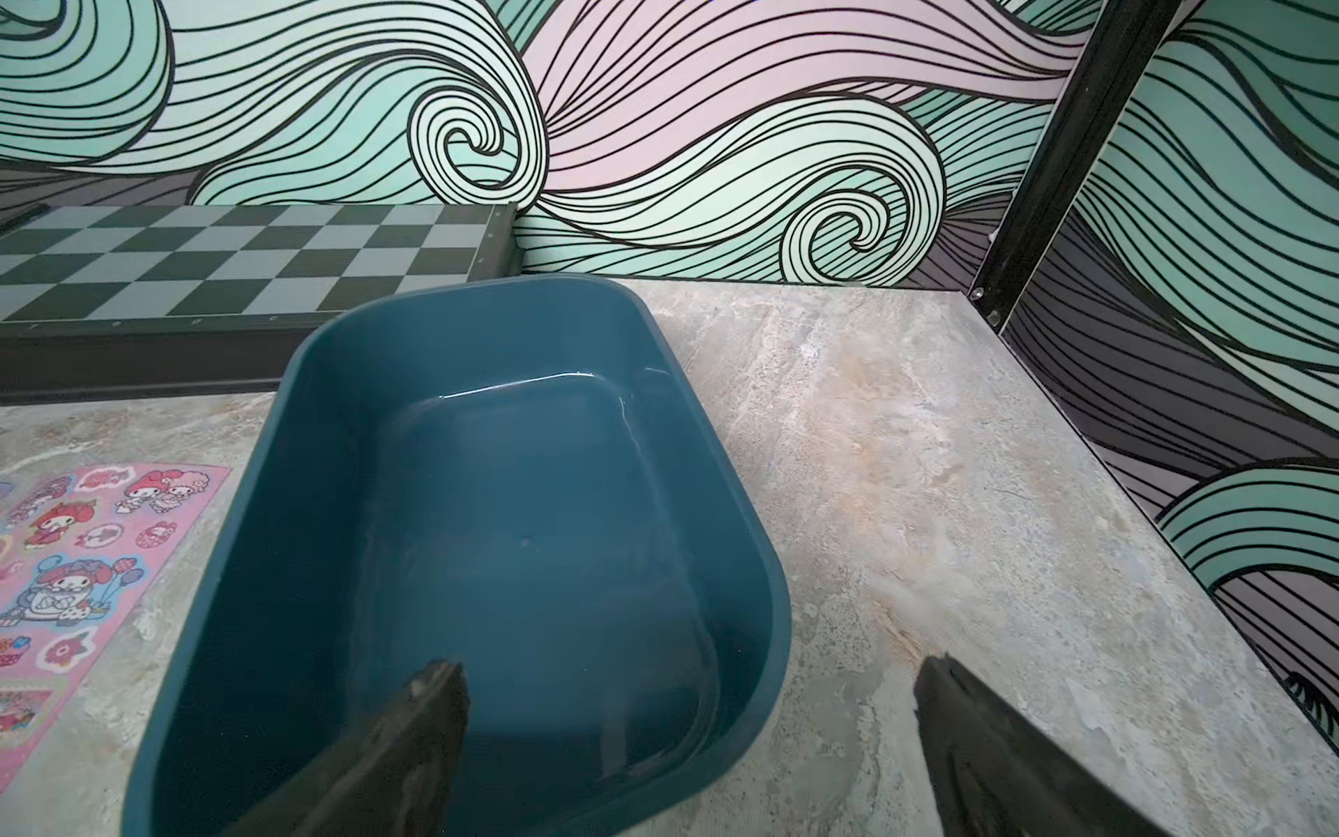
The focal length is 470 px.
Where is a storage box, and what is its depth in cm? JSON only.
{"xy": [326, 434], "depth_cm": 22.7}
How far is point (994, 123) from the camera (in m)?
0.392
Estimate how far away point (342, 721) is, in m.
0.173
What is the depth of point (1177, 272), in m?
0.322
